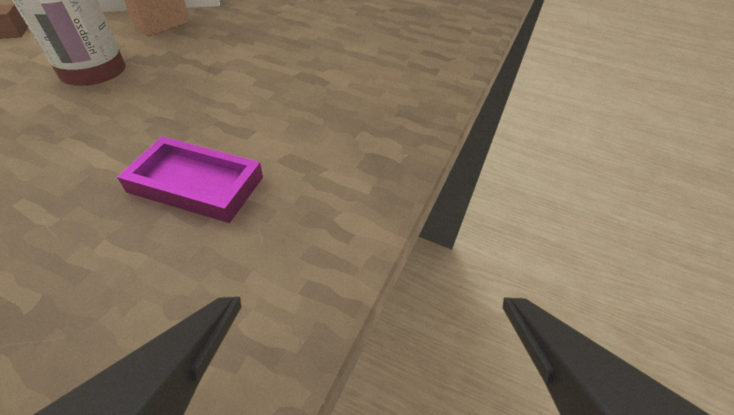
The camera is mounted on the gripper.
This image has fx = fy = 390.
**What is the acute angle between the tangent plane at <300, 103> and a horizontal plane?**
0°

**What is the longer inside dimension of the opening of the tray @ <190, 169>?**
6.3 cm

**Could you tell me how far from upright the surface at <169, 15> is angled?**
0°

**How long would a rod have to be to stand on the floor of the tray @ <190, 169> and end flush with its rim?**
0.8 cm

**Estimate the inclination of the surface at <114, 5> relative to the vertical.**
0°

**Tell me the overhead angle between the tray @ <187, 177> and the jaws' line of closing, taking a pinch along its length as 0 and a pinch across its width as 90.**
17°

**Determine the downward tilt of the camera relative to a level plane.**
48°

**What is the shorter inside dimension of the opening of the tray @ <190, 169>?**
3.2 cm

